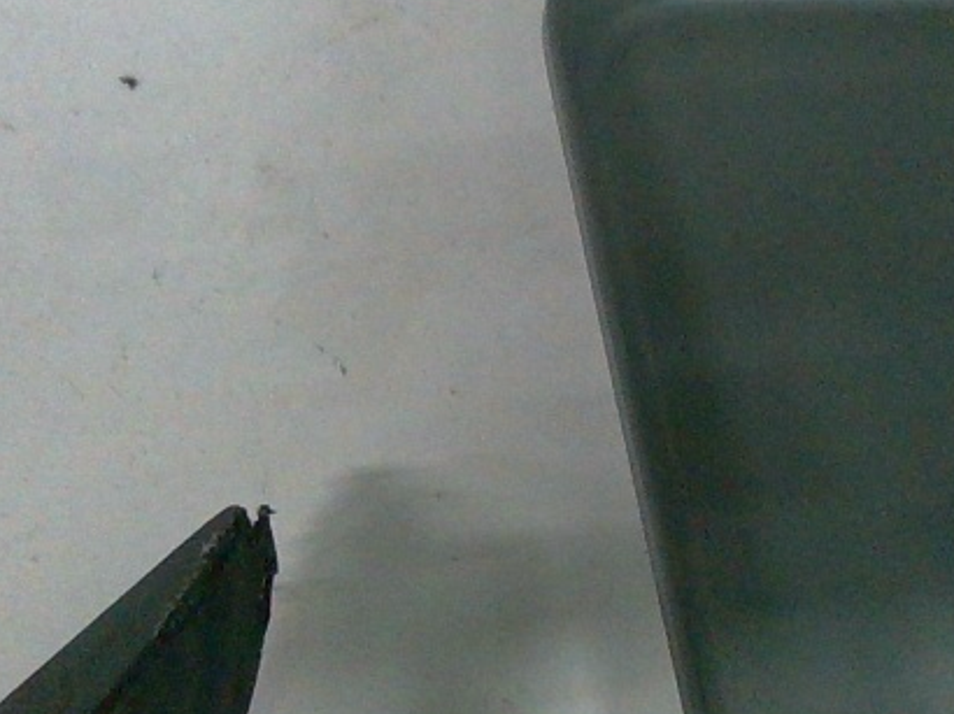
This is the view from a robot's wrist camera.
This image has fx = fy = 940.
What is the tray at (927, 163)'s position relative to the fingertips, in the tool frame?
Right: 56 mm, then up: 11 mm, then forward: 75 mm
